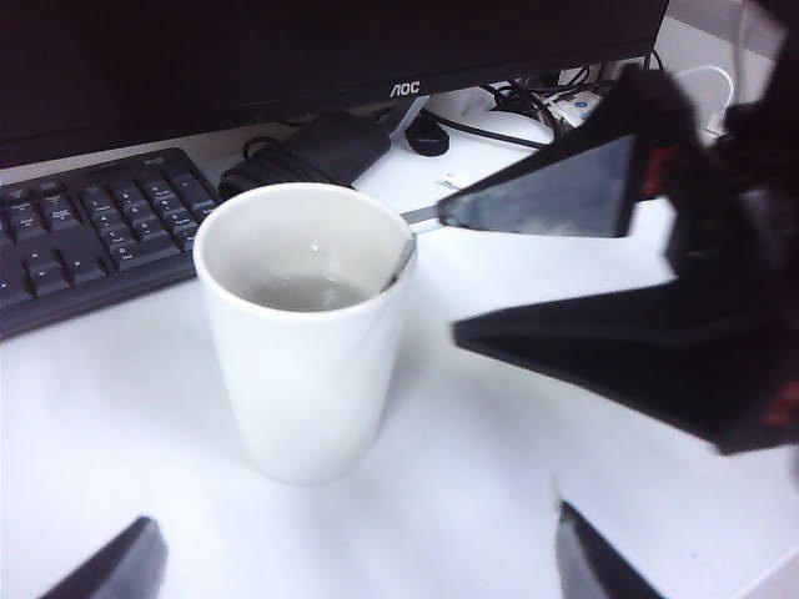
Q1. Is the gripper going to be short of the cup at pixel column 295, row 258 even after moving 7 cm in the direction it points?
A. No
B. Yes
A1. B. Yes

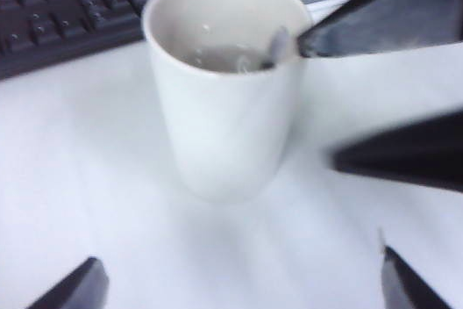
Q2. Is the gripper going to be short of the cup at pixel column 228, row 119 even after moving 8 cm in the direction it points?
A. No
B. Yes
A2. B. Yes

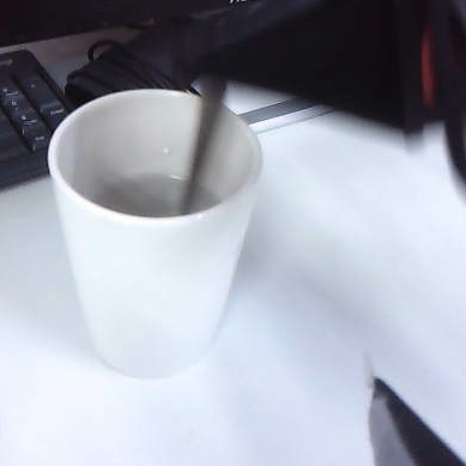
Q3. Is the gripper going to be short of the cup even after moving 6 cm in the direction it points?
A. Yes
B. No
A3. A. Yes

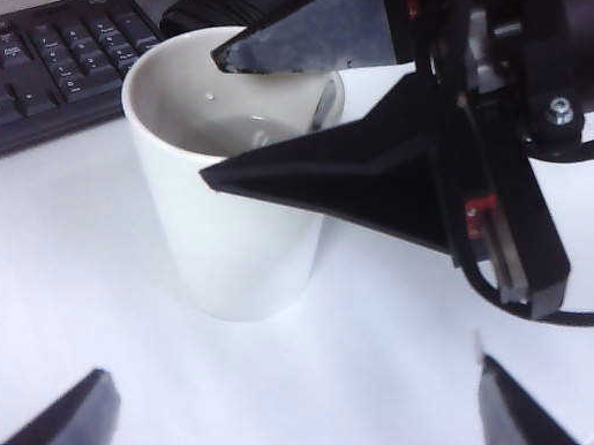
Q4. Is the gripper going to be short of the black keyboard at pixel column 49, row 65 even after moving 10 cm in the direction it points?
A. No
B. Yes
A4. B. Yes

